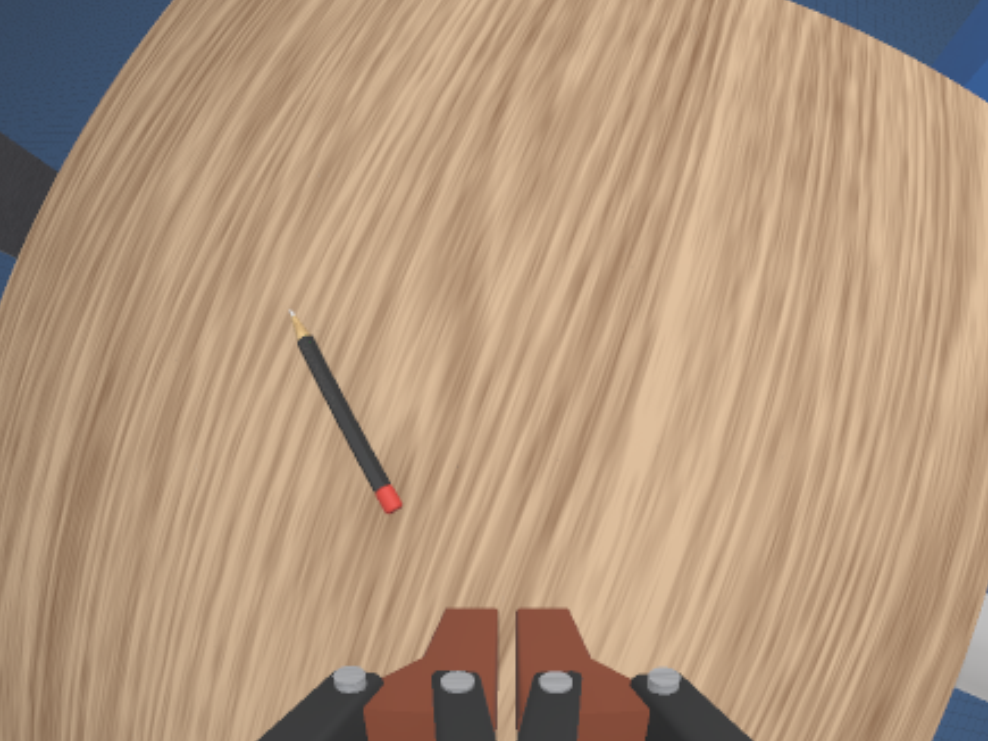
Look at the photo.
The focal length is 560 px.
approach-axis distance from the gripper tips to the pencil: 19.1 cm
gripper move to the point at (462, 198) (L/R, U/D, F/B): 2.6 cm to the left, 13.2 cm up, 23.6 cm forward
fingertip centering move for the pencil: 8.4 cm to the left, 1.0 cm up
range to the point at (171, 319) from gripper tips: 32.5 cm
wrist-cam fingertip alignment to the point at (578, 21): 4.8 cm to the right, 27.8 cm up
